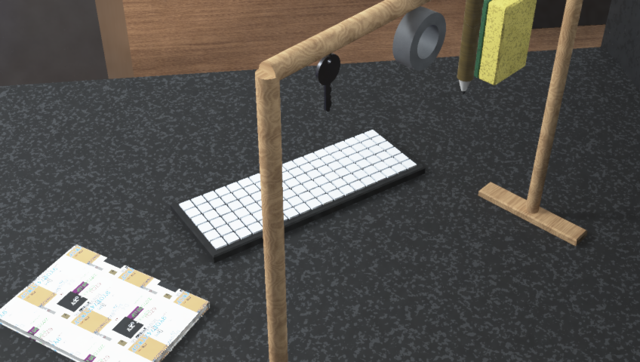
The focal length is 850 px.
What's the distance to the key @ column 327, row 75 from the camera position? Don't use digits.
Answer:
seventy centimetres
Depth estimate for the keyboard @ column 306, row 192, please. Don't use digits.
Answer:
one hundred twenty-two centimetres
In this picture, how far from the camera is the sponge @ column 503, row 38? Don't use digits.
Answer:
ninety centimetres
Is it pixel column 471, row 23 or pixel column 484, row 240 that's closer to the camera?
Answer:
pixel column 471, row 23
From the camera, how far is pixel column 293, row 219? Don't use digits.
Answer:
one hundred eighteen centimetres
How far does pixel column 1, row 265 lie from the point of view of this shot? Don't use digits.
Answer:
one hundred twelve centimetres
